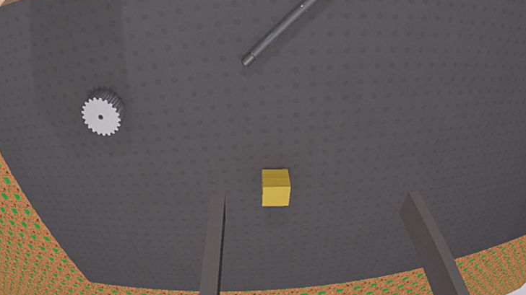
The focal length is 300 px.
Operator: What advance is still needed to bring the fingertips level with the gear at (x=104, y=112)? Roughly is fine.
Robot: 19 centimetres
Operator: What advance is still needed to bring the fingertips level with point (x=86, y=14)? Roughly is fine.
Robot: 21 centimetres
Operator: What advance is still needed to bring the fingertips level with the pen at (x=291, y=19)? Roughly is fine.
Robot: 20 centimetres
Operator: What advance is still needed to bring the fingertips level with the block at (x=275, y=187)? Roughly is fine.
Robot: 18 centimetres
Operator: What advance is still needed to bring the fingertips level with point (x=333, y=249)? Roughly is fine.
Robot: 21 centimetres
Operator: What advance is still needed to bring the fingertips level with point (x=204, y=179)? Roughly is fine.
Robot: 21 centimetres
